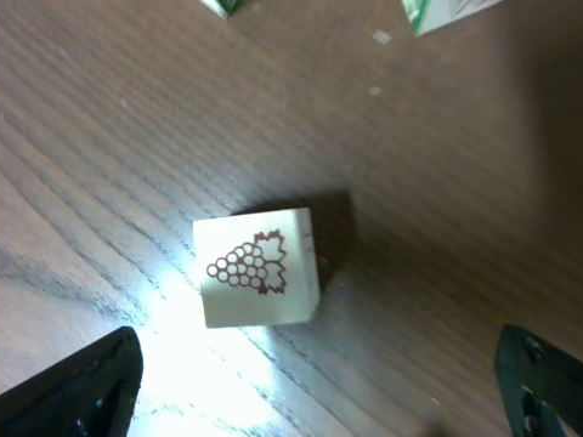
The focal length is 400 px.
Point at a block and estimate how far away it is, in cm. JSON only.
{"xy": [256, 260], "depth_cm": 10.6}
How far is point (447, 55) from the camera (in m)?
0.127
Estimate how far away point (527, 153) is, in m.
0.125
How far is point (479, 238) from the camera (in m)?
0.127
